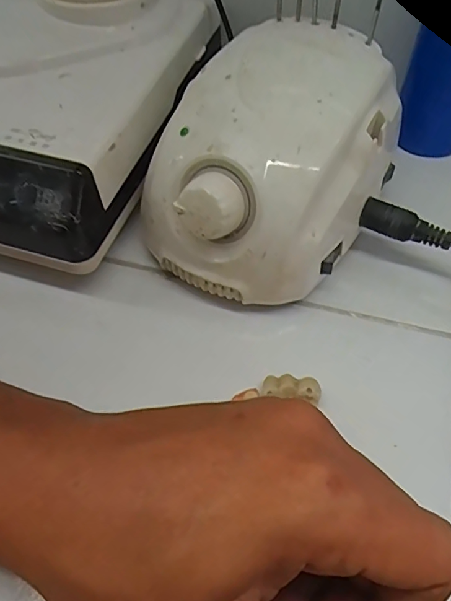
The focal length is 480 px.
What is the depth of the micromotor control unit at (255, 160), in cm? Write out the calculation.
Edge pixels: (349, 28), (199, 288)
Physical size ≈ 15.7 cm
Apparent size = sqrt((349 - 199)^2 + (288 - 28)^2) = 300 px
Distance = focal length * physical size / apparent size = 480 * 15.7 / 300 = 25.1 cm
